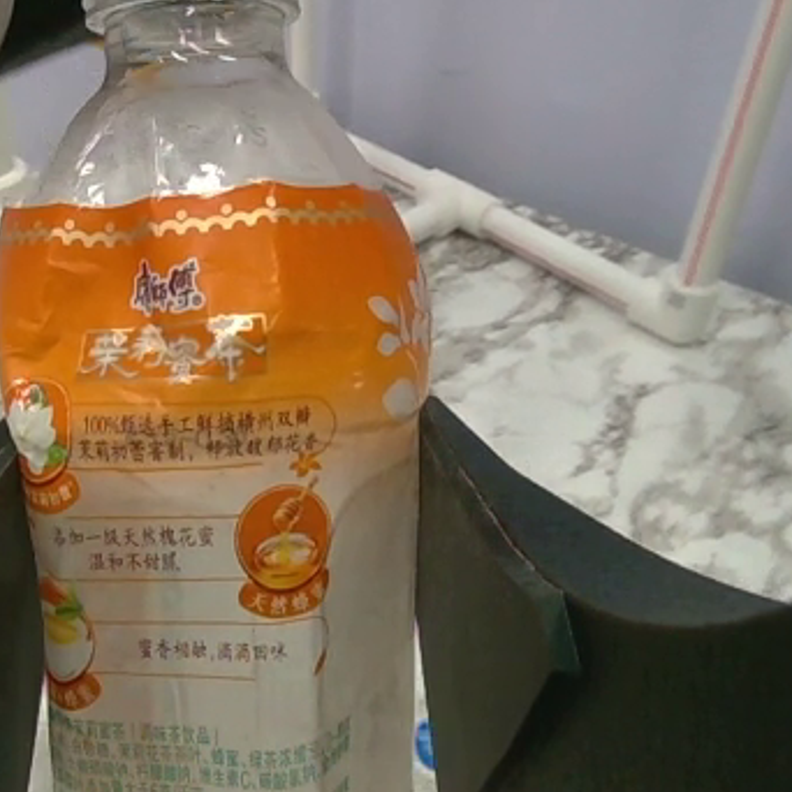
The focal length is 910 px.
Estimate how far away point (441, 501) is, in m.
0.11
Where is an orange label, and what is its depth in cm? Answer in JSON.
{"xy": [202, 316], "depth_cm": 10.4}
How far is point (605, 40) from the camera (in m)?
0.69
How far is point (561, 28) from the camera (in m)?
0.71
